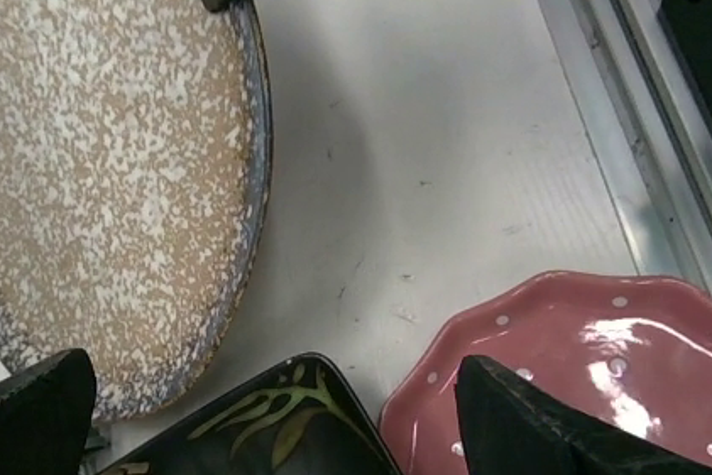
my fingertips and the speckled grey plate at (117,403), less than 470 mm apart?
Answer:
Yes
